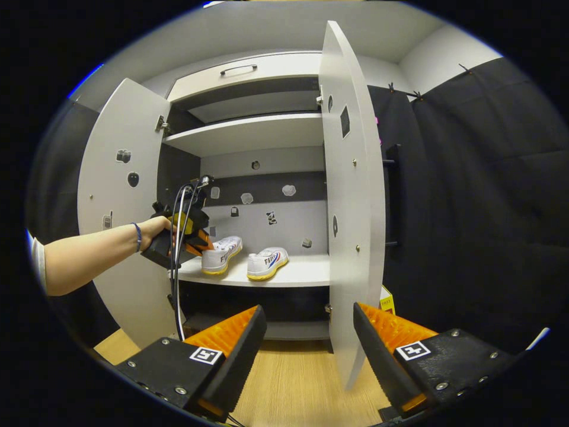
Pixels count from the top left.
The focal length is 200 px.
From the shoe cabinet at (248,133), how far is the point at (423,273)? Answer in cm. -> around 104.6 centimetres
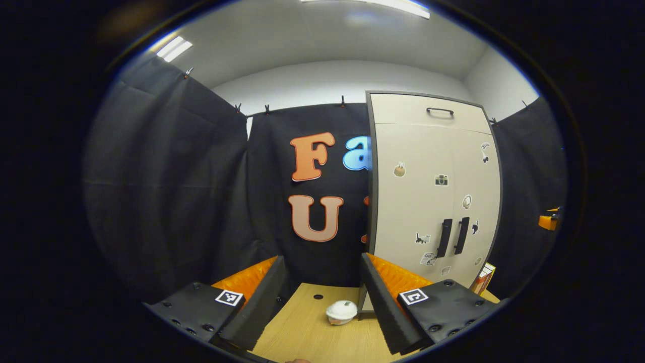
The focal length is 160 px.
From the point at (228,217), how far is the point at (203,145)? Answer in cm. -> around 47.4 centimetres
